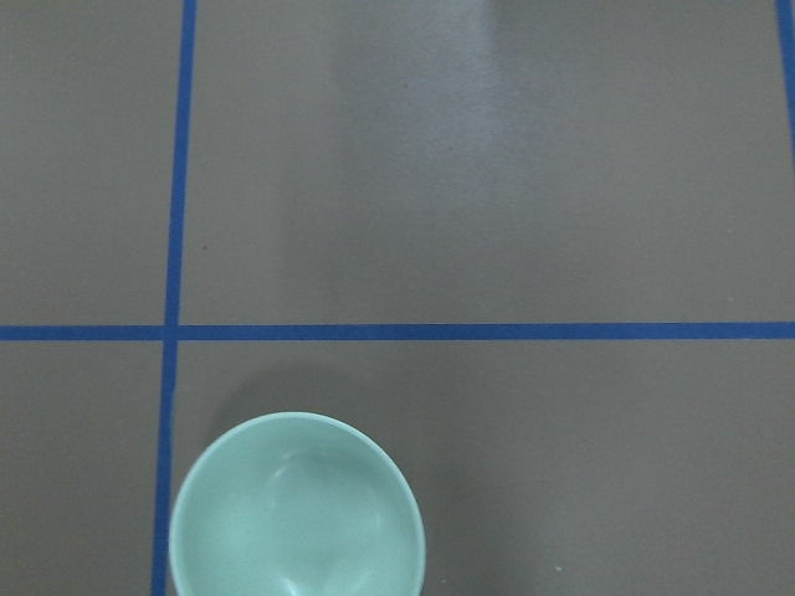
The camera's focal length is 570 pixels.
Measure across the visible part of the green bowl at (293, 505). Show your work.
True span ≈ 12.9 cm
Edge pixels: (175, 504), (416, 504)
Span in the image = 416 - 175 = 241 px
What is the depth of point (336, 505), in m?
0.346
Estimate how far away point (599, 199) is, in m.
0.362
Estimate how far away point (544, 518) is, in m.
0.342
